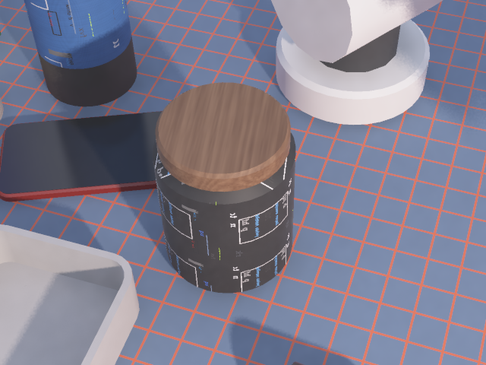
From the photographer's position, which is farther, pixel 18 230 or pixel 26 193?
pixel 26 193

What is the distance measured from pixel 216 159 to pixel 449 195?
0.694 feet

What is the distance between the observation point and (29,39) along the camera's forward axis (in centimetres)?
73.4

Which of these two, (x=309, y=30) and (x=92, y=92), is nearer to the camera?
(x=309, y=30)

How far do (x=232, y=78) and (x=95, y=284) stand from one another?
225 mm

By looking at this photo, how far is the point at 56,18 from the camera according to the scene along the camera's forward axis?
61.0 cm

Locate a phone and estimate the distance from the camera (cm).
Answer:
(78, 157), 62.8 cm

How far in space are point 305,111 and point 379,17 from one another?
0.11 meters

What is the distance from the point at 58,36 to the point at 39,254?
0.17m

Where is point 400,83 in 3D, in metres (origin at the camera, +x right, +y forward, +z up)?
(0.120, 0.635, 0.075)

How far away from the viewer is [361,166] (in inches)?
24.66

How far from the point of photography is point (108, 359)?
20.01 inches

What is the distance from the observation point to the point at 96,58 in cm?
64.2

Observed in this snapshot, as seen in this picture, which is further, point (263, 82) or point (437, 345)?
point (263, 82)

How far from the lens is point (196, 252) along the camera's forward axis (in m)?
0.52

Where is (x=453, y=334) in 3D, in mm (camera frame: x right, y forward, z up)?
(133, 530, -96)

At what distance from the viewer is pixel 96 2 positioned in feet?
1.99

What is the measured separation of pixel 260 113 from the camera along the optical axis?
499 mm
